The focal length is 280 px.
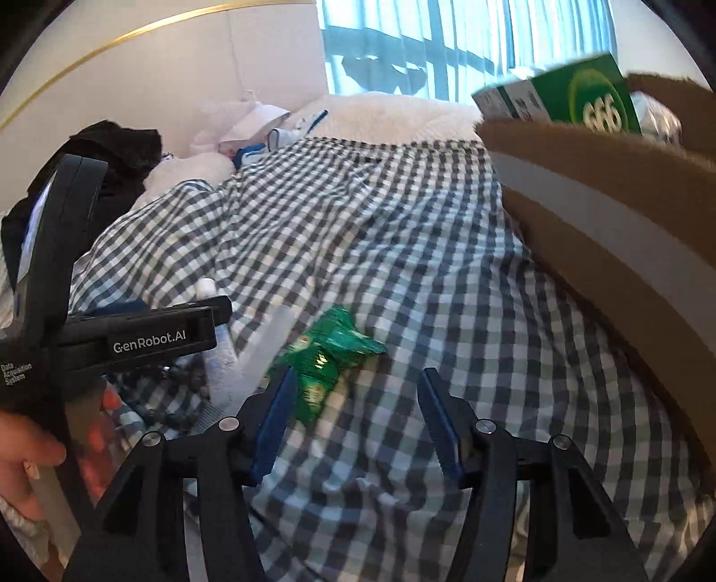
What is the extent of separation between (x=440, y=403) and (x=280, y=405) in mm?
55

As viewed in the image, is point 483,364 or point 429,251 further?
point 429,251

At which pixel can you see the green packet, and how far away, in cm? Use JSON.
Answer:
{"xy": [331, 353], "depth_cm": 15.8}

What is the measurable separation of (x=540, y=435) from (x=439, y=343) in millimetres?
89

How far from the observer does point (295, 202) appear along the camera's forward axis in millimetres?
330

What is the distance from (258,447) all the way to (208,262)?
0.23 m

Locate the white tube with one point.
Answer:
(219,353)

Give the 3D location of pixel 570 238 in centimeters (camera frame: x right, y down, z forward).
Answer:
(12.6, -3.6, 12.4)

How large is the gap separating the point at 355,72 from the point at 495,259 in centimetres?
110.5

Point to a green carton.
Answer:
(577, 98)

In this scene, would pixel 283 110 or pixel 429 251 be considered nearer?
pixel 429 251

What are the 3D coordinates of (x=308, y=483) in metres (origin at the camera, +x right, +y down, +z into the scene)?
(-0.026, 0.097, 0.123)

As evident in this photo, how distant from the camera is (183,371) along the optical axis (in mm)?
187

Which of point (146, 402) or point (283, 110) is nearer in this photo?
point (146, 402)

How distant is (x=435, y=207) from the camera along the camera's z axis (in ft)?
0.94

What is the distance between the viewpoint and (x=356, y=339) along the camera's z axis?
0.17 metres

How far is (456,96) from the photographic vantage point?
47.66 inches

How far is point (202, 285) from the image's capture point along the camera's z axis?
0.725 feet

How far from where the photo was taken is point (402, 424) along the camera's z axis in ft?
0.45

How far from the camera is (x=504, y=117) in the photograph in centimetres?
12.3

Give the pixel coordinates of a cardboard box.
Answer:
(603, 223)
